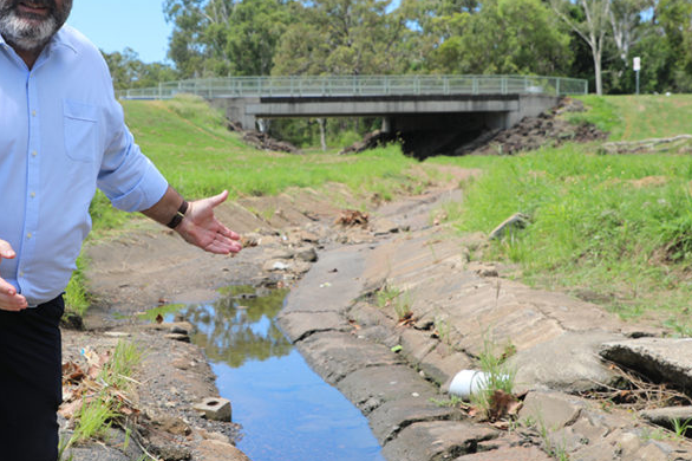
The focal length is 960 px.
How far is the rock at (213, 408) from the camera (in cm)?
578.1
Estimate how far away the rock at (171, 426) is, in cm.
492.6
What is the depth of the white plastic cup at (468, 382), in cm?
588.3
